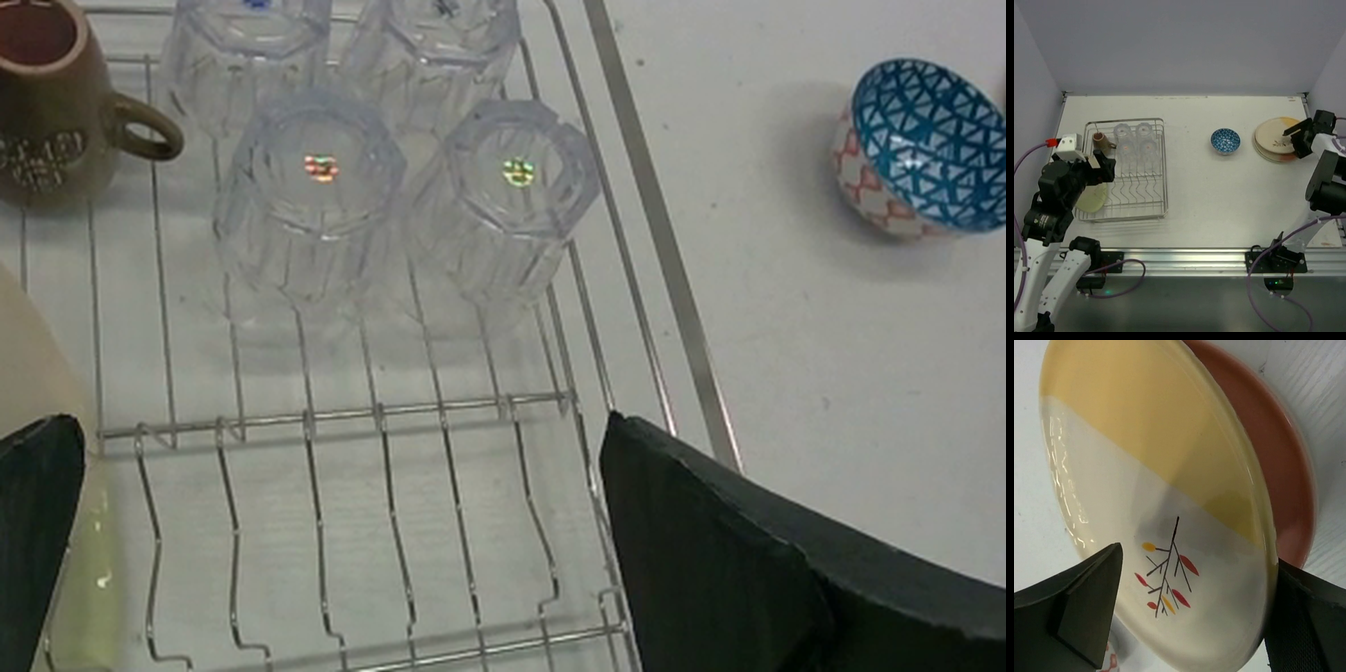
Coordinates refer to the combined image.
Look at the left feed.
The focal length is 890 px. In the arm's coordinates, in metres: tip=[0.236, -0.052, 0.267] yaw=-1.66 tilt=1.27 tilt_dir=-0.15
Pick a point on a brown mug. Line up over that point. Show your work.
Brown mug: at (33, 94)
Where the gripper would land: (220, 629)
Offset right in the image ≈ -0.092 m
Offset up in the image ≈ 0.177 m
Image right, in the arm's axes = (cos(yaw), sin(yaw)) = (cos(-1.66), sin(-1.66)) = (-0.089, -0.996)
Image up, in the arm's axes = (-sin(yaw), cos(yaw)) = (0.996, -0.089)
Move = offset right · image right + offset up · image up = -0.092 · (-0.089, -0.996) + 0.177 · (0.996, -0.089) = (0.184, 0.076) m
New position = tip + move = (0.236, -0.052) + (0.184, 0.076) = (0.420, 0.024) m
Distance to move = √(0.184² + 0.076²) = 0.199 m
Lined up before moving (within 0.02 m)? 0.199 ≥ 0.02, so no
